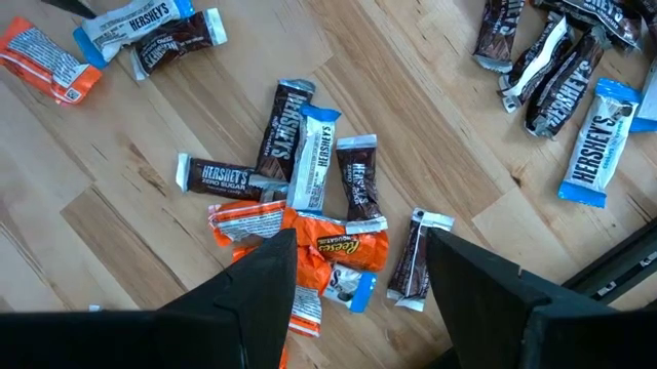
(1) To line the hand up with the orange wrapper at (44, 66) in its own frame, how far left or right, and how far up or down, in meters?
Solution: Move the gripper 0.233 meters left and 0.053 meters up.
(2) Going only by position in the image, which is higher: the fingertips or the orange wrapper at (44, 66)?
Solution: The orange wrapper at (44, 66) is higher in the image.
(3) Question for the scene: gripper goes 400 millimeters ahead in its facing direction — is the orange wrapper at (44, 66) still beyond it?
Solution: no
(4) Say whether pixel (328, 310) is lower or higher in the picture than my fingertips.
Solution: Pixel (328, 310) is lower in the picture.
